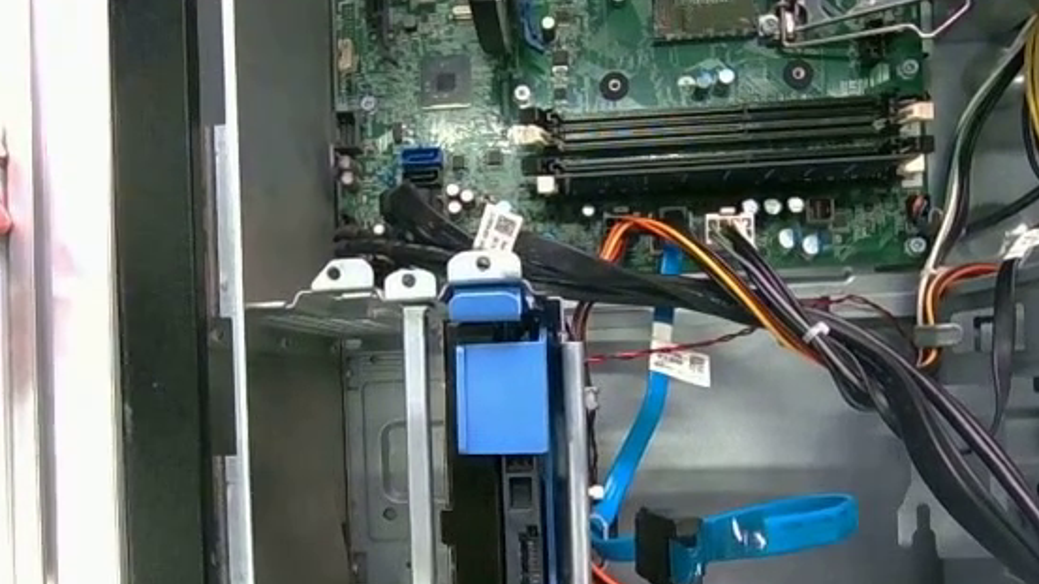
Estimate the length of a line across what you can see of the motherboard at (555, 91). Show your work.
Physical size ≈ 24.5 cm
Endpoints: (337, 91), (925, 91)
Size in pixels = 925 - 337 = 588 px
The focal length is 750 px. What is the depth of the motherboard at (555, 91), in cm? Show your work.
Depth = focal length * physical size / size in pixels = 750 * 24.5 / 588 = 31.2 cm
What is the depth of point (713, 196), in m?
0.303
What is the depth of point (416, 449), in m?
0.181
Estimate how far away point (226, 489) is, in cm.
17.2
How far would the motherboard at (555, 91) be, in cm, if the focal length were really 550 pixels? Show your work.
Depth = focal length * physical size / size in pixels = 550 * 24.5 / 588 = 22.9 cm
